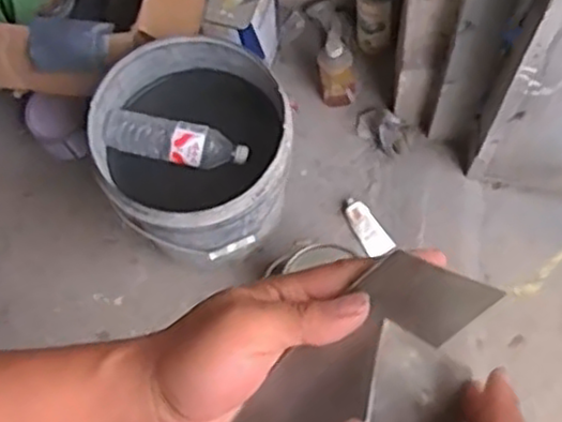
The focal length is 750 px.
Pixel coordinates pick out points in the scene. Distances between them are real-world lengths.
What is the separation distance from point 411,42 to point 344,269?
1.003 meters

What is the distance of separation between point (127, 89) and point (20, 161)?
0.474m

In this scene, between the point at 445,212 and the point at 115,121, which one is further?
the point at 445,212

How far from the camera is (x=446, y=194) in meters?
1.492

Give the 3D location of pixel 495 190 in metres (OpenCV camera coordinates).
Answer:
(0.438, -0.043, 1.512)

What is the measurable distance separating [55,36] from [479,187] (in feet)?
2.772

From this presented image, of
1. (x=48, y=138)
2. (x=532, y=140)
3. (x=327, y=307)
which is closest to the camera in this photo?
(x=327, y=307)

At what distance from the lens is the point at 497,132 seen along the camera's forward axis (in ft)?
4.208

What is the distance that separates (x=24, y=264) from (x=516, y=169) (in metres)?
0.958

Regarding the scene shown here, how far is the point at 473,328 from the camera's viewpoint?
1.345 metres

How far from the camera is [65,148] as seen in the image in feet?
4.952

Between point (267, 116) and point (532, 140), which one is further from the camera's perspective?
point (267, 116)

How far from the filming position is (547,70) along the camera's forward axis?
3.522 ft

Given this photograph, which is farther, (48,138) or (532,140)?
(48,138)

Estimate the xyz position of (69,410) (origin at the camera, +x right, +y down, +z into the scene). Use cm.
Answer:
(-9.6, 9.1, 34.9)

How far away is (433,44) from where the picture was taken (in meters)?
1.291

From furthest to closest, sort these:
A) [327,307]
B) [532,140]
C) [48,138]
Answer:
[48,138] > [532,140] > [327,307]

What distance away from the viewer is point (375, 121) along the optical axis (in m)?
1.513

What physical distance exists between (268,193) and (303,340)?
803 millimetres

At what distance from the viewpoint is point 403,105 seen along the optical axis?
1.474 m

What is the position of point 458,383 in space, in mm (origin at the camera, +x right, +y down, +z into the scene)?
(92, 90, 388)

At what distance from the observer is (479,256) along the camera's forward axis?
1.458 metres

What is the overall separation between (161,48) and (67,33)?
15.7cm
